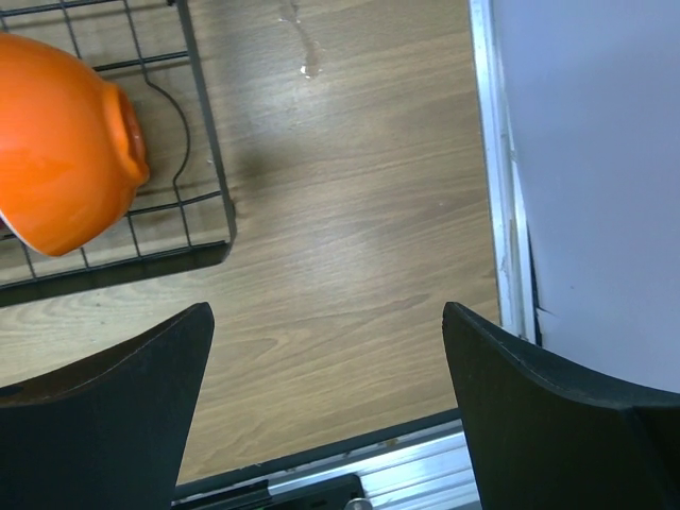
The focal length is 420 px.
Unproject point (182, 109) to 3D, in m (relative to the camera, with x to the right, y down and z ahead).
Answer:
(-0.112, -0.103, 0.289)

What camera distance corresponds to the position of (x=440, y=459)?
411 millimetres

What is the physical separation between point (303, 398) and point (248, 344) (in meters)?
0.072

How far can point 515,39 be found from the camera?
323mm

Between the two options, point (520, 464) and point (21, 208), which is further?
point (21, 208)

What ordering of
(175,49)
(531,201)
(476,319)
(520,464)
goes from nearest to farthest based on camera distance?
(520,464) → (476,319) → (175,49) → (531,201)

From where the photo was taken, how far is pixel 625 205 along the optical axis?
0.276m

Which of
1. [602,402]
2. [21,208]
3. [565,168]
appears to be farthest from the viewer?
[565,168]

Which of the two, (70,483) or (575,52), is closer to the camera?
(70,483)

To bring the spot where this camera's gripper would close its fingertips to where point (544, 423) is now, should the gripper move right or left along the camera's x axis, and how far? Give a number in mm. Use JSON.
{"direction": "right", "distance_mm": 42}

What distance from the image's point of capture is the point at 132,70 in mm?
278

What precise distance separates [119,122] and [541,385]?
222 mm

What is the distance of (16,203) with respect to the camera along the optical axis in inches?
7.20

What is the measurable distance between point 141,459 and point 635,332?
330mm

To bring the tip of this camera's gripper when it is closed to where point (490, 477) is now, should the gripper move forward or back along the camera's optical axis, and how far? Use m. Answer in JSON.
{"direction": "back", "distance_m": 0.047}

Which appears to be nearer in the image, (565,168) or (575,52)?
(575,52)

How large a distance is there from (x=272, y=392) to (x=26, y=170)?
0.828 ft

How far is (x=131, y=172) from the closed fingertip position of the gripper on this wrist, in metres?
0.146

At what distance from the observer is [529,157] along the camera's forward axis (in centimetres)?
36.1

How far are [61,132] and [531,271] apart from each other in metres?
0.399

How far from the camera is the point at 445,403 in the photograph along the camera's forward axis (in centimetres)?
39.5

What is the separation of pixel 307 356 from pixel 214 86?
22.4 cm

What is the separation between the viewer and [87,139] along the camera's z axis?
19.6cm

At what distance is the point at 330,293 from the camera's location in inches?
13.61

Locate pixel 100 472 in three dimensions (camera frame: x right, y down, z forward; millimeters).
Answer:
(-47, 42, 81)

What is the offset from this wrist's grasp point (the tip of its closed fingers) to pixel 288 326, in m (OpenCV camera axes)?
(-0.039, 0.038, 0.199)

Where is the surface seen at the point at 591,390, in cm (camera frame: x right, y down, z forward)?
(4.3, 2.3, 7.1)
